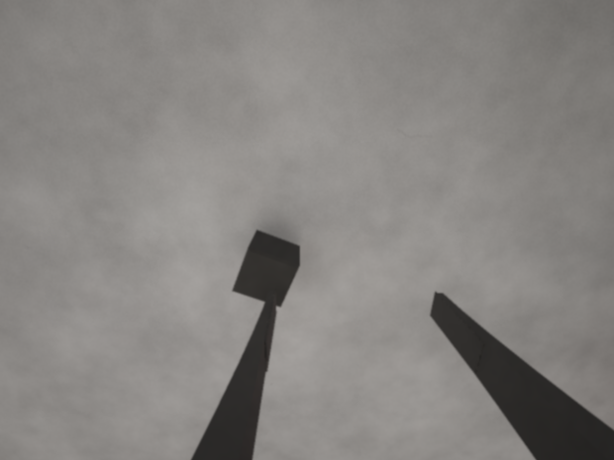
**Tell me how far into the scene the block near (267, 267) sits, measured from the camera. Measure in m.**
0.128

**Quick one: how much further out is the spot at pixel (413, 354) than the spot at pixel (529, 33) (m)?**
0.067

**0.3 meters: is the spot at pixel (513, 90) farther than that from the camera? Reply YES or NO.**
NO

**Find the distance between the spot at pixel (83, 180) and the camera. Measure in m.**
0.139

**Say how far the spot at pixel (513, 90) is from the block near (267, 267). Measure in m.**
0.155

